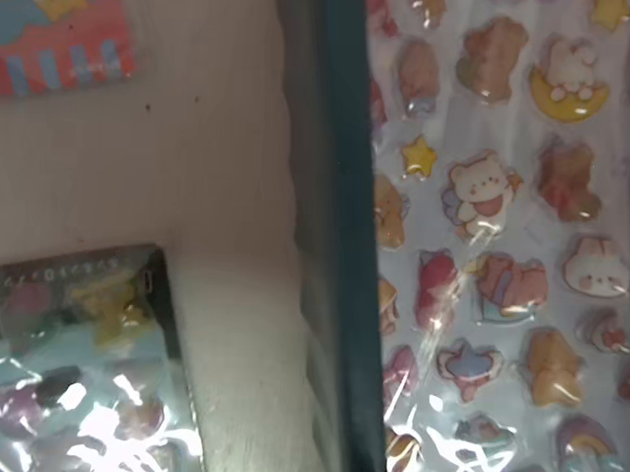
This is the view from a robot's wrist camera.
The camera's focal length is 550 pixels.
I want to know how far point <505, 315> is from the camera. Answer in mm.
137
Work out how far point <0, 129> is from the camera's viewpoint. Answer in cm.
12
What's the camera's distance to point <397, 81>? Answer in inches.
5
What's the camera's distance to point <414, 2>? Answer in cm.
12
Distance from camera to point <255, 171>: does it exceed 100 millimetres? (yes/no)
Yes
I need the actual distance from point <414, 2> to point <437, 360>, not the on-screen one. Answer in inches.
3
